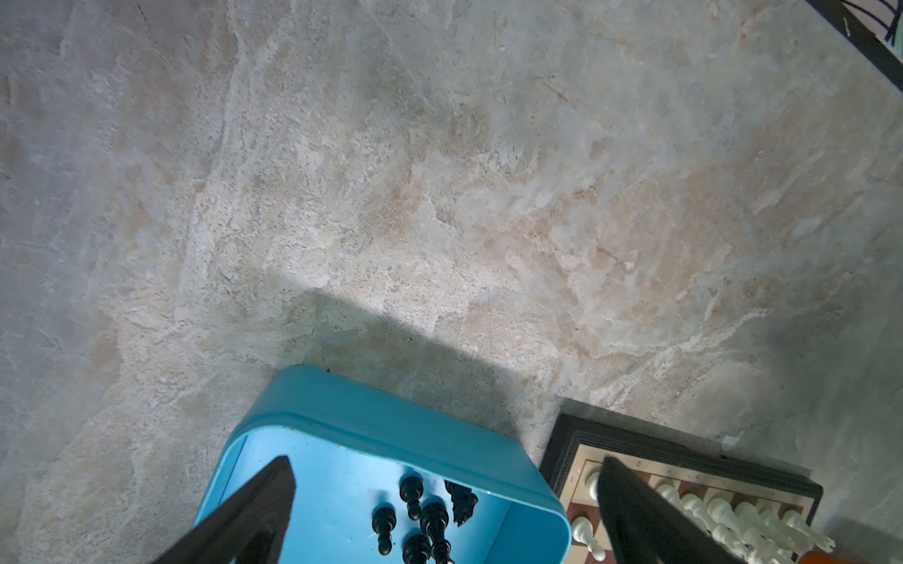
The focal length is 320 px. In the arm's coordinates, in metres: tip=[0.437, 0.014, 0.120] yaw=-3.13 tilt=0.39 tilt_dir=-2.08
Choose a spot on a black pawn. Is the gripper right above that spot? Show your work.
Black pawn: pixel (384, 518)
Going straight down, the gripper lands at: (406, 351)
Error right in the image ≈ -0.017 m
Error up in the image ≈ -0.101 m
Image right, in the arm's axes = (cos(yaw), sin(yaw)) = (cos(-3.13), sin(-3.13)) = (-1.000, -0.012)
Image up, in the arm's axes = (-sin(yaw), cos(yaw)) = (0.012, -1.000)
Move = error right × image right + error up × image up = -0.017 × (-1.000, -0.012) + (-0.101) × (0.012, -1.000) = (0.016, 0.101) m
Goal = tip + move = (0.437, 0.014) + (0.016, 0.101) = (0.453, 0.115) m
Length of the move = √(0.016² + 0.101²) = 0.102 m
Lined up (within 0.02 m)? 0.102 ≥ 0.02, so no
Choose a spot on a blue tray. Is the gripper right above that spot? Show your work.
Blue tray: pixel (355, 437)
Going straight down, the gripper lands at: (406, 351)
Error right in the image ≈ -0.029 m
Error up in the image ≈ -0.020 m
Image right, in the arm's axes = (cos(yaw), sin(yaw)) = (cos(-3.13), sin(-3.13)) = (-1.000, -0.012)
Image up, in the arm's axes = (-sin(yaw), cos(yaw)) = (0.012, -1.000)
Move = error right × image right + error up × image up = -0.029 × (-1.000, -0.012) + (-0.020) × (0.012, -1.000) = (0.029, 0.020) m
Goal = tip + move = (0.437, 0.014) + (0.029, 0.020) = (0.466, 0.034) m
Length of the move = √(0.029² + 0.020²) = 0.035 m
Lined up (within 0.02 m)? 0.035 ≥ 0.02, so no
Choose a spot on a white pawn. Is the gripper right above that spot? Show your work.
White pawn: pixel (581, 527)
Going straight down, the gripper lands at: (406, 351)
Error right in the image ≈ 0.121 m
Error up in the image ≈ -0.122 m
Image right, in the arm's axes = (cos(yaw), sin(yaw)) = (cos(-3.13), sin(-3.13)) = (-1.000, -0.012)
Image up, in the arm's axes = (-sin(yaw), cos(yaw)) = (0.012, -1.000)
Move = error right × image right + error up × image up = 0.121 × (-1.000, -0.012) + (-0.122) × (0.012, -1.000) = (-0.122, 0.121) m
Goal = tip + move = (0.437, 0.014) + (-0.122, 0.121) = (0.315, 0.135) m
Length of the move = √((-0.122)² + 0.121²) = 0.172 m
Lined up (within 0.02 m)? 0.172 ≥ 0.02, so no
